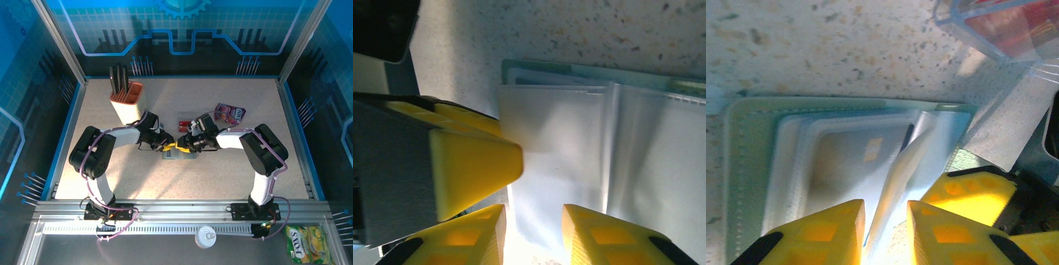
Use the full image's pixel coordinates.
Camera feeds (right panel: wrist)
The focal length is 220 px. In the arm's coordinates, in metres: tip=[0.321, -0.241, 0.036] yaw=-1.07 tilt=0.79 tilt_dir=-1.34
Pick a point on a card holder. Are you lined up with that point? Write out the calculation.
Card holder: at (744, 165)
Going straight down, the gripper lands at: (862, 189)
Error right in the picture ~ -0.037 m
Error up in the picture ~ 0.035 m
Picture right, in the arm's axes = (cos(yaw), sin(yaw)) = (cos(-1.07), sin(-1.07)) = (0.480, -0.877)
Picture up, in the arm's axes = (-sin(yaw), cos(yaw)) = (0.877, 0.480)
Move = error right * picture right + error up * picture up = -0.037 * (0.480, -0.877) + 0.035 * (0.877, 0.480) = (0.013, 0.049) m
New position = tip + move = (0.321, -0.241) + (0.013, 0.049) = (0.334, -0.192) m
Length of the move = sqrt(0.013**2 + 0.049**2) = 0.051 m
Lined up (within 0.02 m)? 0.051 >= 0.02, so no
